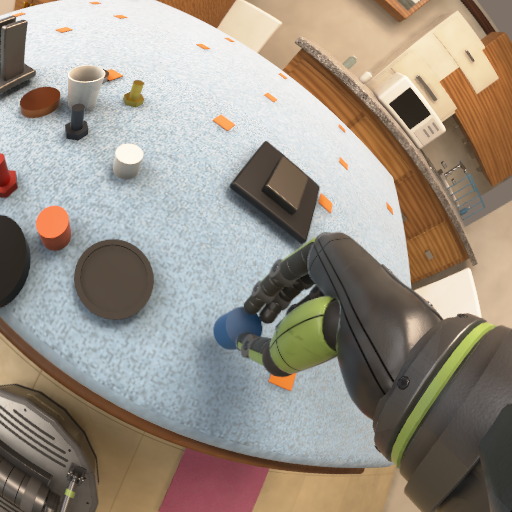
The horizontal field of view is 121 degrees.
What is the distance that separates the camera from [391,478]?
119.0 centimetres

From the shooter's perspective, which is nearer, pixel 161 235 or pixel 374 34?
pixel 161 235

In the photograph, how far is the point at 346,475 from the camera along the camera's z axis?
3.364 ft

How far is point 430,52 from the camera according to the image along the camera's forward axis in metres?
1.158

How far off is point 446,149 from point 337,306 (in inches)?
128.25

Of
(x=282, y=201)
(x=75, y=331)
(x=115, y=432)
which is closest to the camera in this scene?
(x=75, y=331)

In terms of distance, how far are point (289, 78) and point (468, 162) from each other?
281.9 centimetres

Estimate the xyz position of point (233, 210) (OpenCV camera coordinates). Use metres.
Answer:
(-0.031, -0.063, 0.329)

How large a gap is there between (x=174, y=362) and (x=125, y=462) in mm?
871

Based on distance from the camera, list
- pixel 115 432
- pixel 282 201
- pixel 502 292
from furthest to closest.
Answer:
pixel 502 292 → pixel 115 432 → pixel 282 201

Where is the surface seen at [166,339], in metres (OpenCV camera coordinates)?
(-0.086, 0.081, 0.214)

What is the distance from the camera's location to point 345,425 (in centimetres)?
28.4

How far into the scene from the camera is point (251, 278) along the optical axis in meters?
0.300

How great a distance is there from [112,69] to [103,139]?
209 mm

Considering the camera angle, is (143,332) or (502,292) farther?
(502,292)

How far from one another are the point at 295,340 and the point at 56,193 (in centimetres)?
27.5

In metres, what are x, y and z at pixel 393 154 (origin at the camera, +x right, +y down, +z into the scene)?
(0.957, -0.706, 1.400)

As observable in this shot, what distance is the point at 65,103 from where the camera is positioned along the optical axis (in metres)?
0.231

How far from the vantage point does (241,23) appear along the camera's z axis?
1166 mm

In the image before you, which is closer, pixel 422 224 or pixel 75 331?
pixel 75 331

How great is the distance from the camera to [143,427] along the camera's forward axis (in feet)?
0.722

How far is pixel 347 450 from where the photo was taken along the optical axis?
266 mm

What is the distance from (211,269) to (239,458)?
0.274 m
